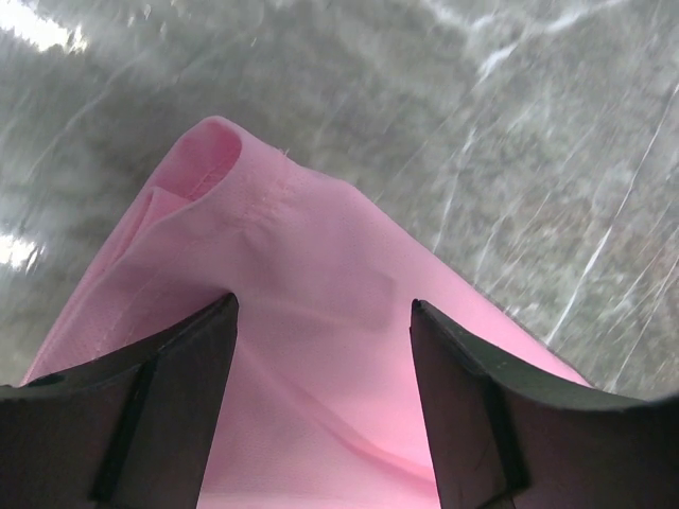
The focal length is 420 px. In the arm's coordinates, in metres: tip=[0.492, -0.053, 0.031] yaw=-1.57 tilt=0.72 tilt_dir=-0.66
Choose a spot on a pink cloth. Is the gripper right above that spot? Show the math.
Pink cloth: at (321, 426)
Where the gripper would land: (305, 291)
Gap right in the picture ≈ 0.006 m
Gap up in the picture ≈ -0.067 m
Picture right, in the arm's axes = (cos(yaw), sin(yaw)) = (cos(-1.57), sin(-1.57)) = (0.001, -1.000)
Picture up, in the arm's axes = (-sin(yaw), cos(yaw)) = (1.000, 0.001)
Move = gap right * picture right + gap up * picture up = 0.006 * (0.001, -1.000) + (-0.067) * (1.000, 0.001) = (-0.067, -0.006) m
New position = tip + move = (0.492, -0.053) + (-0.067, -0.006) = (0.425, -0.059) m
Length of the move = sqrt((-0.067)^2 + (-0.006)^2) = 0.067 m
Lined up (within 0.02 m)? 0.067 >= 0.02, so no
